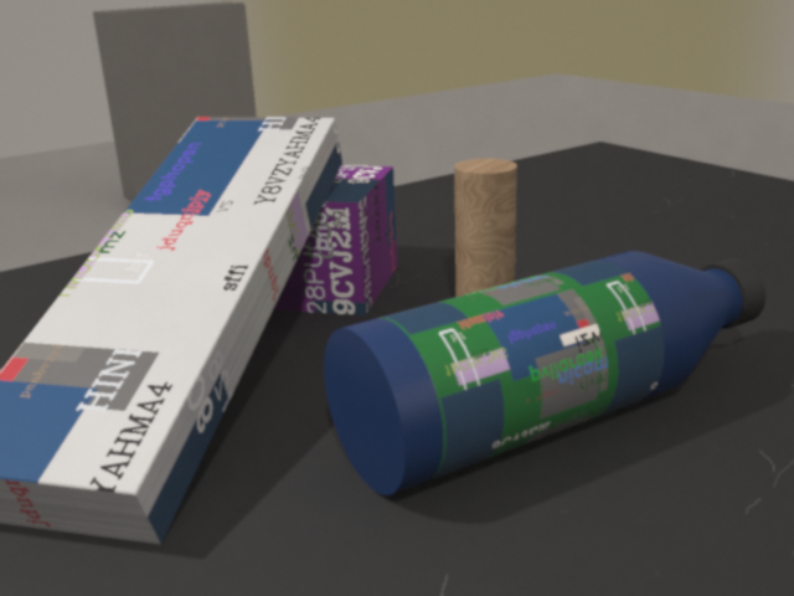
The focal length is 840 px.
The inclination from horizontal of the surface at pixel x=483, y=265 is 90 deg.
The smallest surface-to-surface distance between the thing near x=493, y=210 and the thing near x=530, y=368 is 5.0 cm.
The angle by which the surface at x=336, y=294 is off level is 90 deg.
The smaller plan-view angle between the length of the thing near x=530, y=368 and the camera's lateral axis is 30 deg.
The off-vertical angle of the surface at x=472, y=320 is 70 deg.
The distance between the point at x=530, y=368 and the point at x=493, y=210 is 12.7 cm.
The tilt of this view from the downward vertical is 67 deg.
